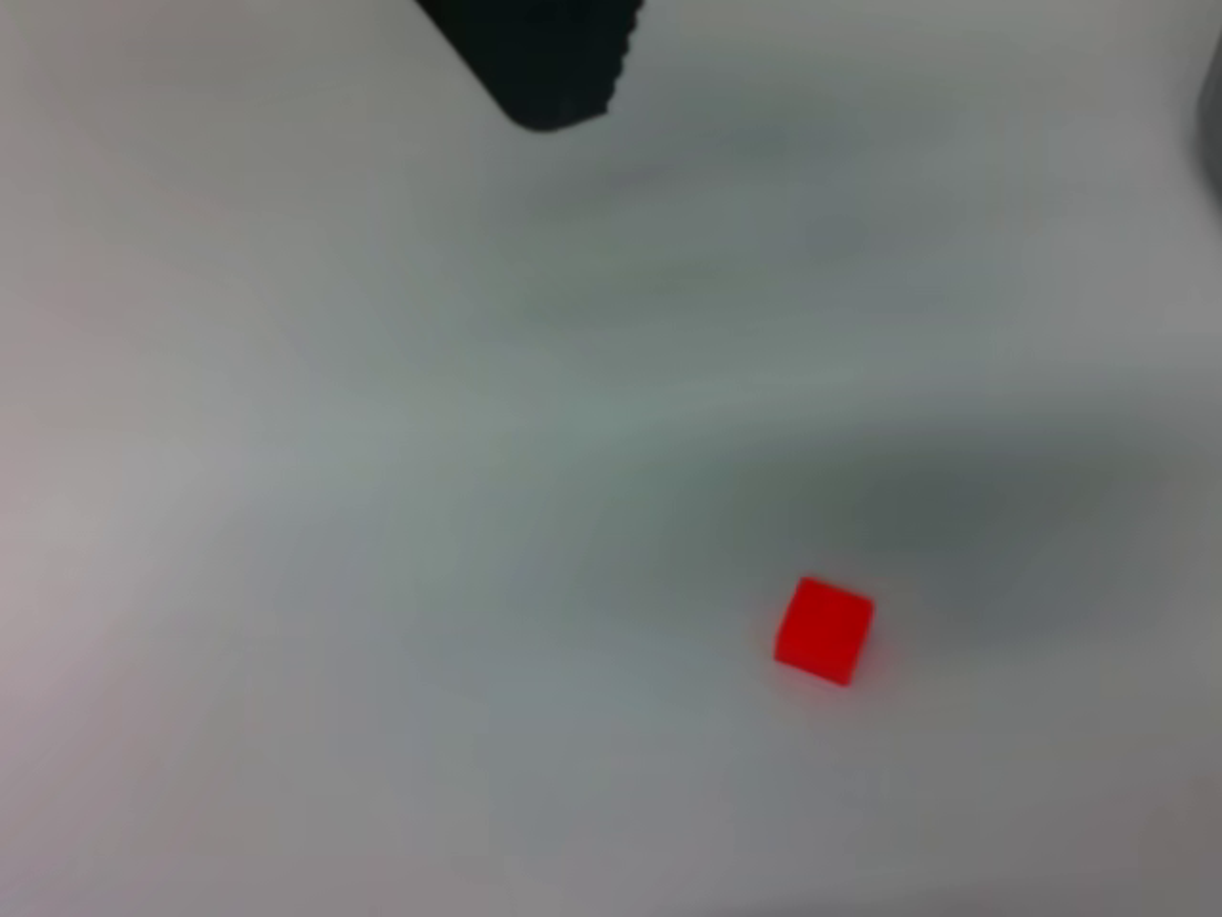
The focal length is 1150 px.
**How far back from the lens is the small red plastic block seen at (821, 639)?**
22 cm.

